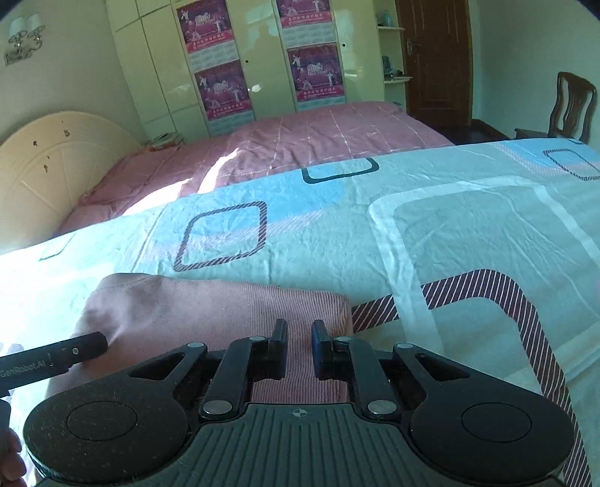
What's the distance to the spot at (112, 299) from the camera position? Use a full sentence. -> The spot at (112, 299) appears at a camera distance of 0.221 m.
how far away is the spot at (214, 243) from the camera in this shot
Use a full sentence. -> Seen from the camera, the spot at (214, 243) lies at a depth of 0.313 m.
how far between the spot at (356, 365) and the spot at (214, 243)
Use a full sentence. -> The distance of the spot at (356, 365) from the spot at (214, 243) is about 0.267 m.
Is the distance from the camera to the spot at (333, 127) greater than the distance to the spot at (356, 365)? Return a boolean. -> True
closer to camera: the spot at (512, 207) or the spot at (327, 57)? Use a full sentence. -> Of the two, the spot at (512, 207) and the spot at (327, 57), the one nearest the camera is the spot at (512, 207).
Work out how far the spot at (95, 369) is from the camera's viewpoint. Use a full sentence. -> From the lens, the spot at (95, 369) is about 0.148 m away.
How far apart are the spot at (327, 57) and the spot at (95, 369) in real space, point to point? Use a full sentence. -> The estimated distance from the spot at (95, 369) to the spot at (327, 57) is 2.380 m.
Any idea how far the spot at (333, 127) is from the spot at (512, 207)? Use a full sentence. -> distance from the spot at (333, 127) to the spot at (512, 207) is roughly 1.127 m
